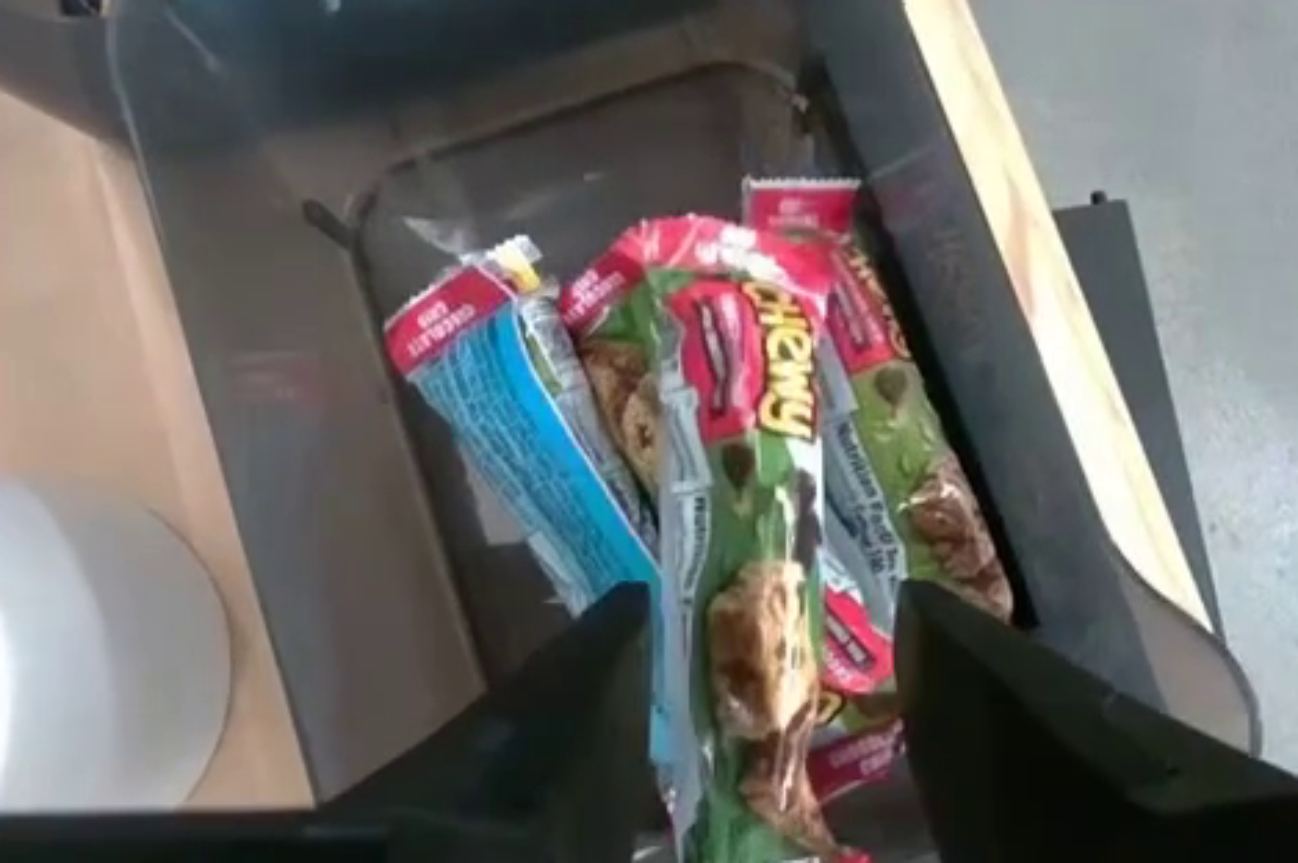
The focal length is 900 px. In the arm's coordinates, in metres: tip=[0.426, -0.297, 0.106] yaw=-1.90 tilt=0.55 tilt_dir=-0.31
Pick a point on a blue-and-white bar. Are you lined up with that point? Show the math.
Blue-and-white bar: pixel (524, 416)
Spot straight below the gripper: (745, 621)
Error right in the picture: about -0.044 m
Error up in the picture: about 0.042 m
Picture right, in the arm's axes = (cos(yaw), sin(yaw)) = (cos(-1.90), sin(-1.90)) = (-0.323, -0.946)
Picture up, in the arm's axes = (-sin(yaw), cos(yaw)) = (0.946, -0.323)
Move = error right * picture right + error up * picture up = -0.044 * (-0.323, -0.946) + 0.042 * (0.946, -0.323) = (0.054, 0.028) m
Target = tip + move = (0.426, -0.297) + (0.054, 0.028) = (0.480, -0.269) m
Length of the move = sqrt(0.054^2 + 0.028^2) = 0.061 m
Lined up (within 0.02 m)? 0.061 >= 0.02, so no
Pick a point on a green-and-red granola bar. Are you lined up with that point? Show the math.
Green-and-red granola bar: pixel (754, 585)
Spot straight below the gripper: (745, 621)
Error right in the picture: about 0.002 m
Error up in the picture: about 0.006 m
Picture right, in the arm's axes = (cos(yaw), sin(yaw)) = (cos(-1.90), sin(-1.90)) = (-0.323, -0.946)
Picture up, in the arm's axes = (-sin(yaw), cos(yaw)) = (0.946, -0.323)
Move = error right * picture right + error up * picture up = 0.002 * (-0.323, -0.946) + 0.006 * (0.946, -0.323) = (0.005, -0.004) m
Target = tip + move = (0.426, -0.297) + (0.005, -0.004) = (0.431, -0.301) m
Length of the move = sqrt(0.005^2 + (-0.004)^2) = 0.006 m
Lined up (within 0.02 m)? 0.006 < 0.02, so yes
